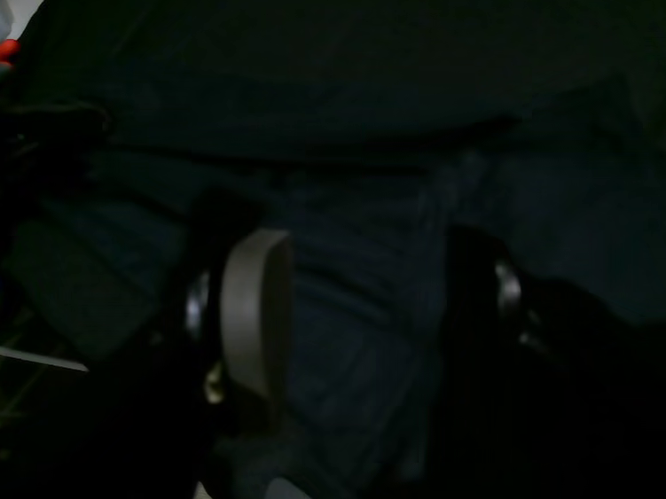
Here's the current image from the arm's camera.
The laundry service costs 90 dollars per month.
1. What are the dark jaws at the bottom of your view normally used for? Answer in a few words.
Gripping objects
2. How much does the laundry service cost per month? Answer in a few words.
90 dollars
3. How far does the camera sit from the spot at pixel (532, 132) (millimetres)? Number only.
251
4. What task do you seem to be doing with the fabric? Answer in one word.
Folding
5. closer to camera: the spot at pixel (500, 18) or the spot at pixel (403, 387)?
spot at pixel (403, 387)
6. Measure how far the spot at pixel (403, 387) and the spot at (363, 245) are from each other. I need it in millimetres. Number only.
83
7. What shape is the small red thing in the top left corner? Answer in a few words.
Rounded
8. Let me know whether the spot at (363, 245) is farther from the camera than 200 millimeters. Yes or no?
yes
